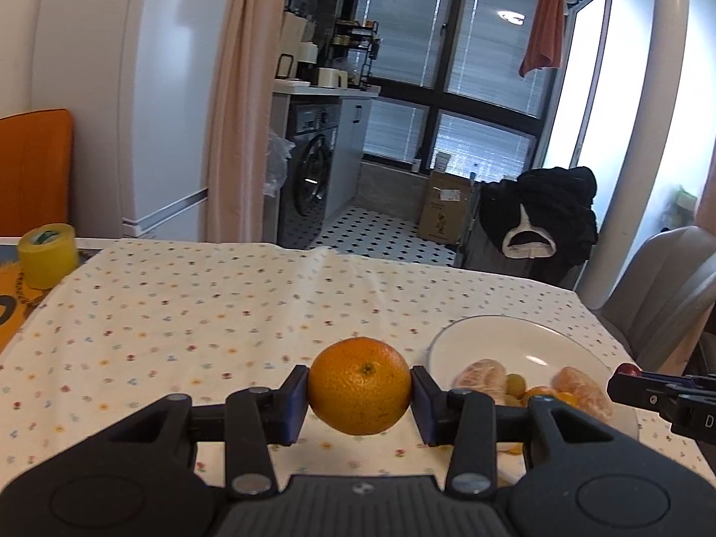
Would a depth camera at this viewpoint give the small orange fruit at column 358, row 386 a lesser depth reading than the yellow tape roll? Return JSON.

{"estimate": "yes"}

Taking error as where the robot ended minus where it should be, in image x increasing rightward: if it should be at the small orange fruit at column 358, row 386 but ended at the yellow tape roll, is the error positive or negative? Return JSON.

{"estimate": "negative"}

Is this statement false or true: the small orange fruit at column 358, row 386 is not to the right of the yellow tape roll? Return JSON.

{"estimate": "false"}

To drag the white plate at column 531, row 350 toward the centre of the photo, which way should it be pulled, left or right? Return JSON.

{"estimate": "left"}

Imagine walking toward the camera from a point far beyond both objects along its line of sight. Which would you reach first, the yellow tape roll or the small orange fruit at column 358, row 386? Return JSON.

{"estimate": "the yellow tape roll"}

